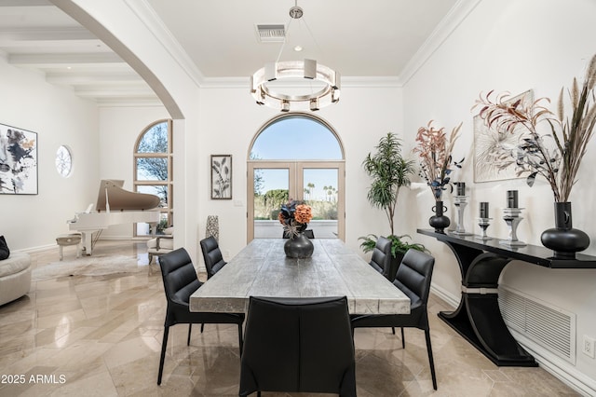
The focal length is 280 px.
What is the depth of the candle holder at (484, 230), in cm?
254.1
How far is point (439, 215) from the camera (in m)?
3.19
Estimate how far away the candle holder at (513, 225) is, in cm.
222.3
